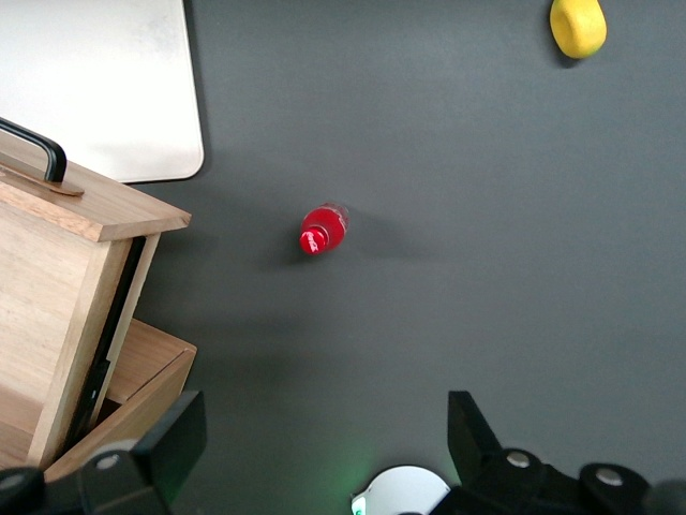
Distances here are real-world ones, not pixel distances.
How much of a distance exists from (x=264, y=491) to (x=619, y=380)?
0.615 meters

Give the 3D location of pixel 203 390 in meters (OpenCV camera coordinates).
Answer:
(-0.240, 0.218, 0.681)

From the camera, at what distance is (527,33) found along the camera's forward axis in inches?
21.51

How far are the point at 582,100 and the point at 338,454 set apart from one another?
0.656m

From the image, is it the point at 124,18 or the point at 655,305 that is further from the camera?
the point at 655,305

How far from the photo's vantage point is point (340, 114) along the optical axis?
0.581m

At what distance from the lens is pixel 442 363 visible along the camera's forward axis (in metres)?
0.649

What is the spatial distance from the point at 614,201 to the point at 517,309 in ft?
0.677

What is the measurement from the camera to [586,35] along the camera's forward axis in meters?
0.496

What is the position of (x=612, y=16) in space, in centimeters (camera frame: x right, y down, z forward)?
(34.7, -31.7, 53.7)

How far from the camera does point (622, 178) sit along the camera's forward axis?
57.9cm

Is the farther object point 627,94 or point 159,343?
point 159,343

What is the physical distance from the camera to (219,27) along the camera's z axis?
566mm

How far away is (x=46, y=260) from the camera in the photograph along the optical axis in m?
0.421

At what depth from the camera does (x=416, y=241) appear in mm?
613

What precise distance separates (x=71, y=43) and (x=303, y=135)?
1.159 feet

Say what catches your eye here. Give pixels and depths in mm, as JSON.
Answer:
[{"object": "lemon", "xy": [577, 27], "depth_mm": 495}, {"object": "white tray", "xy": [97, 86], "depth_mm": 590}, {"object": "small red bottle", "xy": [322, 231], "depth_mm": 459}]

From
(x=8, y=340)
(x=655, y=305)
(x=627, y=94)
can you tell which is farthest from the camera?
(x=655, y=305)
